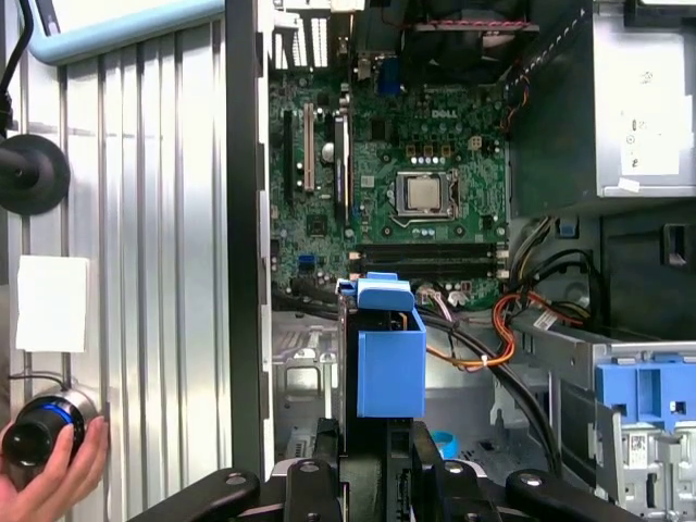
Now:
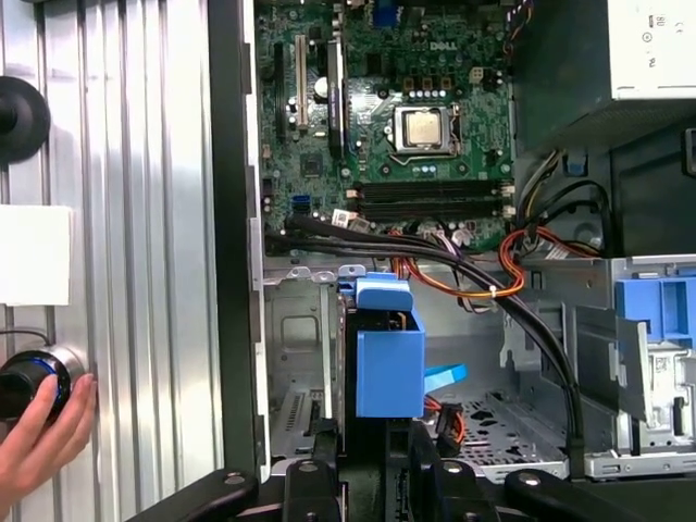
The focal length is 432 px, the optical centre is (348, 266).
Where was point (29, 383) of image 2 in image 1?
[46, 431]
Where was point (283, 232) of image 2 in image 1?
[288, 290]
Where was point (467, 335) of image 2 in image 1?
[460, 387]
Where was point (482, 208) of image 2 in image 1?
[477, 269]
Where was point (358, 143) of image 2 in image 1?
[361, 205]
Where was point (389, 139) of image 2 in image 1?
[391, 202]
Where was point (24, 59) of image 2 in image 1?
[46, 118]
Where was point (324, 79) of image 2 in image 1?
[331, 145]
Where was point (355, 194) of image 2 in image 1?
[357, 256]
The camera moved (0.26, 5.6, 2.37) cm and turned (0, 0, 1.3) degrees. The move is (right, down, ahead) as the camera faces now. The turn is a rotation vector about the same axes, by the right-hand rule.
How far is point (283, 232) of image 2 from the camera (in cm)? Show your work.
Same point in image 1: (288, 290)
Lens distortion: small
Without the rotation = (288, 290) rotated by (0, 0, -1.3) degrees = (289, 291)
Parallax in y = 291 - 232 = 59 px
Pixels from centre = 291 - 266 = 25 px
Depth = (focal length · move down - pixels from centre · move ahead) / parallax = (432 · 5.6 - 25 · 2.37) / 59 = (2419.2 - 59.25) / 59 = 2359.95 / 59 = 40.0 cm
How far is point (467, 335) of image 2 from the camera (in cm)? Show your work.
Same point in image 1: (460, 387)
Lens distortion: small
Without the rotation = (460, 387) rotated by (0, 0, -1.3) degrees = (463, 384)
Parallax in y = 384 - 335 = 49 px
Pixels from centre = 384 - 266 = 118 px
Depth = (focal length · move down - pixels from centre · move ahead) / parallax = (432 · 5.6 - 118 · 2.37) / 49 = (2419.2 - 279.66) / 49 = 2139.54 / 49 = 43.7 cm
